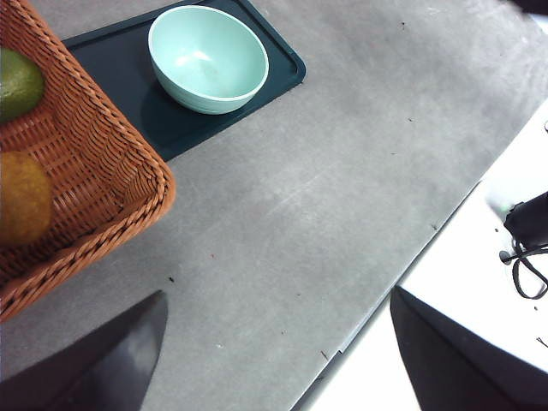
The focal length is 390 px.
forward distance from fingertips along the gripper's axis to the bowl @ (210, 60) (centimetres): 37.6
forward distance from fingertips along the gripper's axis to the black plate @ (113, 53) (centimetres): 34.1
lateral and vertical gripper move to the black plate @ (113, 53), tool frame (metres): left: 0.179, up: 0.078
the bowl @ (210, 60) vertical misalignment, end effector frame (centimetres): up: 7.1
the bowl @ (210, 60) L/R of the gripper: left
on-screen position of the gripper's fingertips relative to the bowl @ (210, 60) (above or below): below
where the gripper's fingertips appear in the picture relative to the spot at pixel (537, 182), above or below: below
